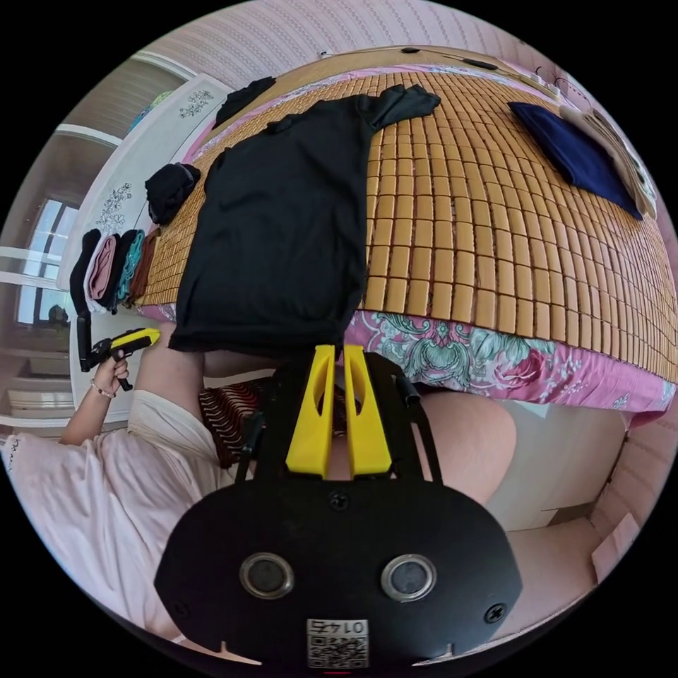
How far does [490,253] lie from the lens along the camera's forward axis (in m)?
0.164

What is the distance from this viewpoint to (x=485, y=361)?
0.568 feet

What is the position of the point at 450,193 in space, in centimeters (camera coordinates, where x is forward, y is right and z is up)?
(17.9, 13.5, 18.8)

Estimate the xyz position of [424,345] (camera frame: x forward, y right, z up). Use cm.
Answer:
(19.9, 8.8, 0.1)

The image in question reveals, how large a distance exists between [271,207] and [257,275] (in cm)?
12.6

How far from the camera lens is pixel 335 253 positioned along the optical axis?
0.767 ft

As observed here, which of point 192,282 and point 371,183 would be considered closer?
point 371,183

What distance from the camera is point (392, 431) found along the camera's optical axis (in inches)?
2.69

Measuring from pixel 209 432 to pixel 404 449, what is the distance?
0.386 m

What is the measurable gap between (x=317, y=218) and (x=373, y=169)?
0.114 meters

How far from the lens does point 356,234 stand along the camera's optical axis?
21.8cm

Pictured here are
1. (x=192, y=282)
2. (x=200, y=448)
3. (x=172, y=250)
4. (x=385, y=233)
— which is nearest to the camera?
(x=385, y=233)

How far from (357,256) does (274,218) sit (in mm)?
176

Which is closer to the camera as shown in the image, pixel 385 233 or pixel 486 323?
pixel 486 323

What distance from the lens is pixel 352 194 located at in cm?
22.0

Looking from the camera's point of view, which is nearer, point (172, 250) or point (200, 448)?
point (200, 448)

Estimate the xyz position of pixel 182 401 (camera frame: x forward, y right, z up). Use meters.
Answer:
(0.305, -0.308, -0.108)

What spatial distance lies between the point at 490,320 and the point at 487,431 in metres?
0.107

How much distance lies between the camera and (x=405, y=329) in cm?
20.3

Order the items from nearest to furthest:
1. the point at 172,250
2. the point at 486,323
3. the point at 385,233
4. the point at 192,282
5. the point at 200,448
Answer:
the point at 486,323 → the point at 385,233 → the point at 200,448 → the point at 192,282 → the point at 172,250

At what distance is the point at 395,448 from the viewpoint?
0.063m

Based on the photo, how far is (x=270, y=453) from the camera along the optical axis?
0.061m

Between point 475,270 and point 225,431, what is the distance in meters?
0.452
